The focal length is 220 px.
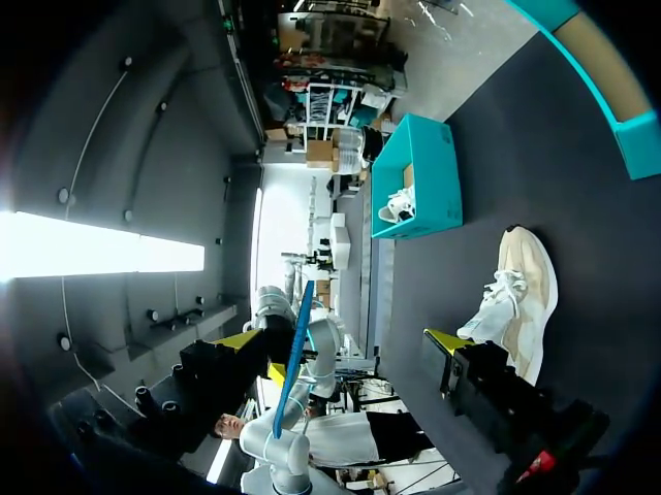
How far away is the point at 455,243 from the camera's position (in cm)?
50.7

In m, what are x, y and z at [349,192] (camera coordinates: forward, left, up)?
(3.665, -0.081, 1.073)

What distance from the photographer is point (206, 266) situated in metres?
3.850

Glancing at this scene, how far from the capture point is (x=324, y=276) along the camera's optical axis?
466.8 centimetres

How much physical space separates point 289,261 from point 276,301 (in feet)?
4.377

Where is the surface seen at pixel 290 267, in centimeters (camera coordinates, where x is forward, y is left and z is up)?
(173.7, 44.4, -11.1)

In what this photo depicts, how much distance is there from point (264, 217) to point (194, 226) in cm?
176.7

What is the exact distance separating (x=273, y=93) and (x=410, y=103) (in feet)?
6.423

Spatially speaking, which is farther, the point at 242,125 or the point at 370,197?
the point at 242,125

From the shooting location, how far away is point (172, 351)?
1933mm

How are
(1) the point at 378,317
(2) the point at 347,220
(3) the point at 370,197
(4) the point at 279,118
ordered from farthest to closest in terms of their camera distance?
1. (4) the point at 279,118
2. (2) the point at 347,220
3. (3) the point at 370,197
4. (1) the point at 378,317

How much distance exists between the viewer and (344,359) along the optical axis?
2135 mm

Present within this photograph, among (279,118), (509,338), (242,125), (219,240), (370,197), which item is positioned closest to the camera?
(509,338)

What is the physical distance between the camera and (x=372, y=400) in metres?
1.680

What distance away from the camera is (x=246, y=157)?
4.648 metres

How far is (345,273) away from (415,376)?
5.640 ft

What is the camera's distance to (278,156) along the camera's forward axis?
15.577 feet

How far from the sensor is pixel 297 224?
4812 millimetres

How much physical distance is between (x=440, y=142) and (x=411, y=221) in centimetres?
23.9

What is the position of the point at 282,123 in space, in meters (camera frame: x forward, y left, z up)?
(4.013, 1.376, 2.885)

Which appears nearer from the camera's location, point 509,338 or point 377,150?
point 509,338

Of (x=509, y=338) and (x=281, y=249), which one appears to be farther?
(x=281, y=249)

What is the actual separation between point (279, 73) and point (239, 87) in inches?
46.45
